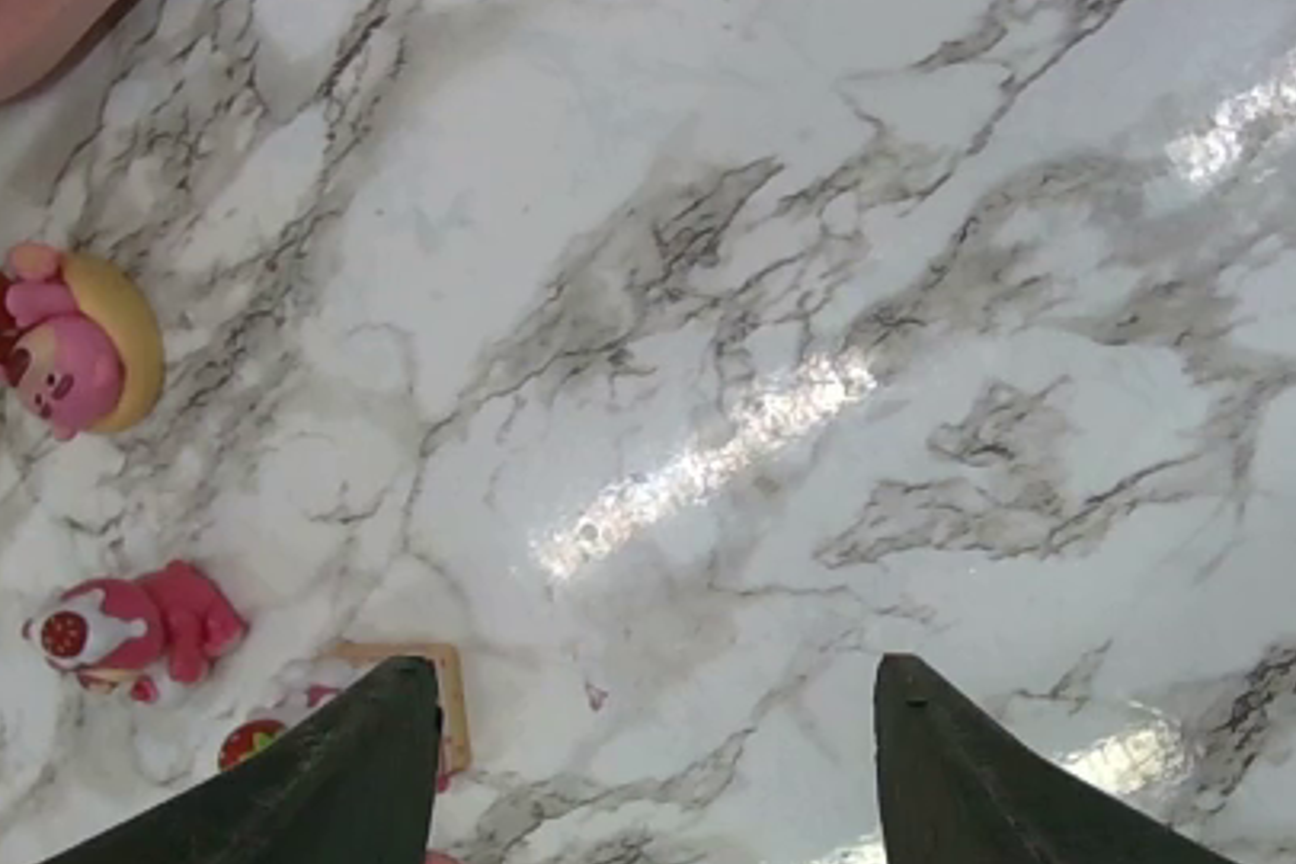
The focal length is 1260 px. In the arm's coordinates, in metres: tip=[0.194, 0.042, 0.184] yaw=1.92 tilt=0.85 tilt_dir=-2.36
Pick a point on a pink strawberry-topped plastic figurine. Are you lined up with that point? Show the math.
Pink strawberry-topped plastic figurine: at (142, 635)
Going straight down, the gripper lands at: (987, 522)
Offset right in the image ~ -0.242 m
Offset up in the image ~ -0.039 m
Image right, in the arm's axes = (cos(yaw), sin(yaw)) = (cos(1.92), sin(1.92)) = (-0.342, 0.940)
Image up, in the arm's axes = (-sin(yaw), cos(yaw)) = (-0.940, -0.342)
Move = offset right * image right + offset up * image up = -0.242 * (-0.342, 0.940) + (-0.039) * (-0.940, -0.342) = (0.119, -0.214) m
Goal = tip + move = (0.194, 0.042) + (0.119, -0.214) = (0.313, -0.172) m
Length of the move = sqrt(0.119**2 + (-0.214)**2) = 0.245 m
Lined up (within 0.02 m)? 0.245 >= 0.02, so no
